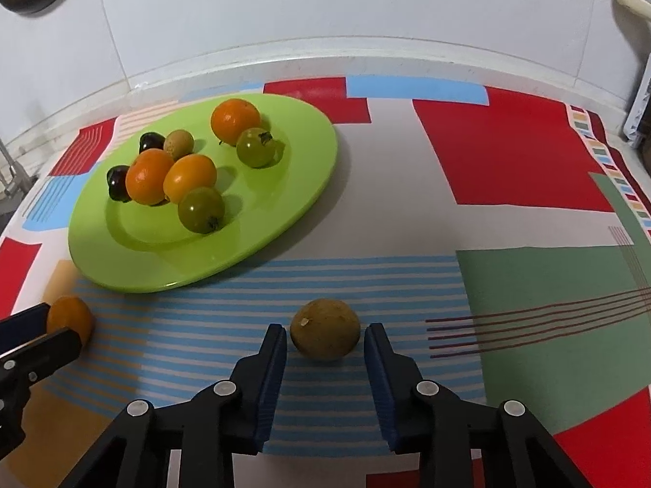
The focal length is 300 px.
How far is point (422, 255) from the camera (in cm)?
15.6
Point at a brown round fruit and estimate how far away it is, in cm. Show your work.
Pixel: (324, 328)
Endpoints: (290, 329), (360, 329)
Size in the image = 360 - 290 = 70 px
Actual size: about 2.8 cm
Depth = focal length * actual size / size in the image = 300 * 2.8 / 70 = 12.0 cm
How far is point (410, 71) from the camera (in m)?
0.265
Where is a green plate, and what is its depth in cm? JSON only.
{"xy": [128, 247], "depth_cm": 16.2}
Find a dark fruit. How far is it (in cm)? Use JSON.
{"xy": [117, 190], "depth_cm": 18.4}
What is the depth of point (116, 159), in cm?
21.8
